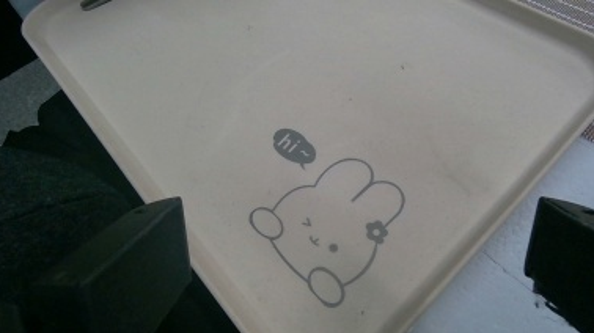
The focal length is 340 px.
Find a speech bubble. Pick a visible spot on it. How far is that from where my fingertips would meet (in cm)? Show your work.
Where the fingertips would meet: pixel (351, 208), depth ≈ 11.2 cm
Speech bubble: pixel (293, 145), depth ≈ 20.8 cm
Forward = object depth - fingertip depth = 20.8 - 11.2 = 9.6 cm
Right of the fingertips ≈ -2.8 cm
Down from the fingertips ≈ -3.3 cm
Distance = sqrt(forward^2 + right^2 + down^2) = sqrt(9.6^2 + (-2.8)^2 + (-3.3)^2) = 10.5 cm
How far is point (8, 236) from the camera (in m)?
0.17
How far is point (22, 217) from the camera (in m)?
0.18
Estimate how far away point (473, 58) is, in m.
0.23
